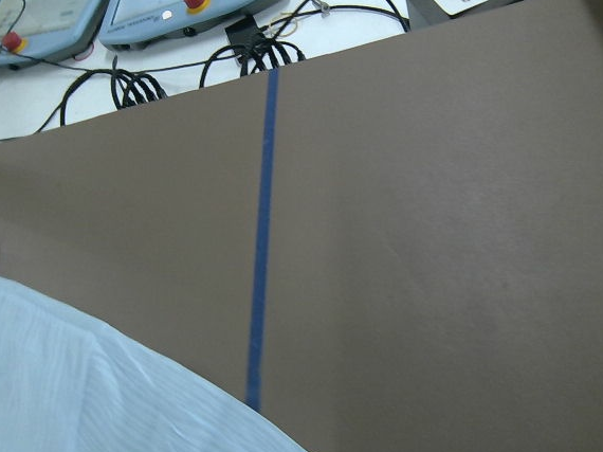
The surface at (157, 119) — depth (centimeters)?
46.8 centimeters
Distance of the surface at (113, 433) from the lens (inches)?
12.3 inches
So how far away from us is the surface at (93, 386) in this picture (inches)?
13.2 inches
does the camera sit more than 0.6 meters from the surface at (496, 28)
No
